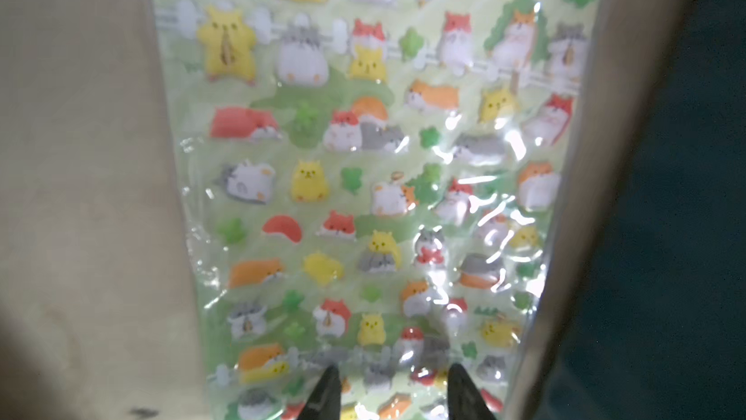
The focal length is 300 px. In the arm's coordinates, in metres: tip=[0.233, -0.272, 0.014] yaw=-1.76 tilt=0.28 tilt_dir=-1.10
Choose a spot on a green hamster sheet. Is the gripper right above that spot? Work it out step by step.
Green hamster sheet: pixel (376, 177)
Going straight down, the gripper lands at: (396, 373)
Error right in the image ≈ -0.005 m
Error up in the image ≈ 0.060 m
Image right, in the arm's axes = (cos(yaw), sin(yaw)) = (cos(-1.76), sin(-1.76)) = (-0.188, -0.982)
Image up, in the arm's axes = (-sin(yaw), cos(yaw)) = (0.982, -0.188)
Move = error right × image right + error up × image up = -0.005 × (-0.188, -0.982) + 0.060 × (0.982, -0.188) = (0.060, -0.006) m
New position = tip + move = (0.233, -0.272) + (0.060, -0.006) = (0.293, -0.278) m
Length of the move = √(0.060² + (-0.006)²) = 0.060 m
Lined up (within 0.02 m)? 0.060 ≥ 0.02, so no
